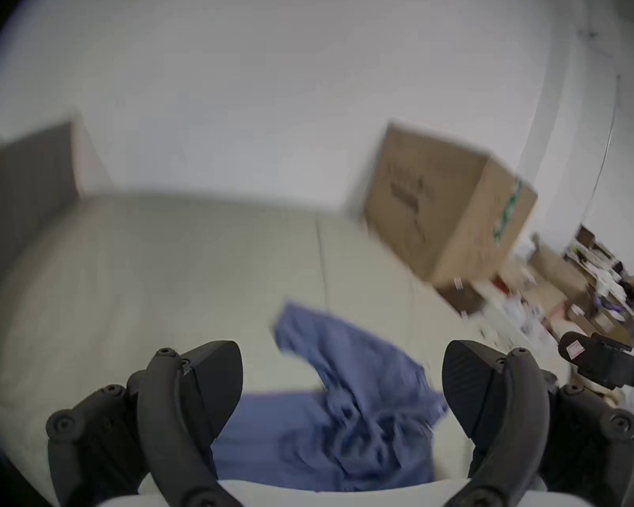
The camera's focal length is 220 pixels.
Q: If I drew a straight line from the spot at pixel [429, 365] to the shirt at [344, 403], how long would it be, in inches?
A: 9.6 in
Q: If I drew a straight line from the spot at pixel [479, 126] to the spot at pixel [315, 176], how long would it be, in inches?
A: 46.2 in
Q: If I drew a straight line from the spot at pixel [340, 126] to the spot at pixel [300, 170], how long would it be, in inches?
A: 10.9 in
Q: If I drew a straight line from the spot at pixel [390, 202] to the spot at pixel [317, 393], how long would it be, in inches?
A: 33.6 in
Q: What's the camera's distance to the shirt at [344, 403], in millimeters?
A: 354 mm
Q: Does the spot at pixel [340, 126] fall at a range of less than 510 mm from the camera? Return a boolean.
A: False
